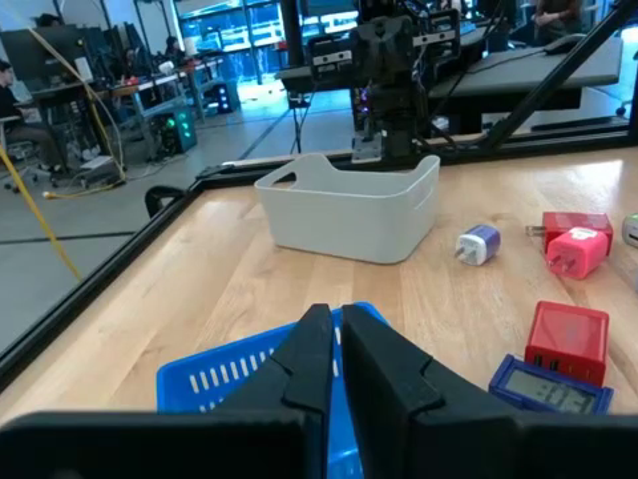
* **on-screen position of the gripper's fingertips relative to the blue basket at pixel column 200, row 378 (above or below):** above
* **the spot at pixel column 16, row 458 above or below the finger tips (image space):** below
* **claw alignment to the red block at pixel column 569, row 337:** 17.8 cm to the right; 10.4 cm down
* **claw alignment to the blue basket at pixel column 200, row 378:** 7.4 cm to the left; 13.2 cm down
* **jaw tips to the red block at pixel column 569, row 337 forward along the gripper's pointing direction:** 15.6 cm
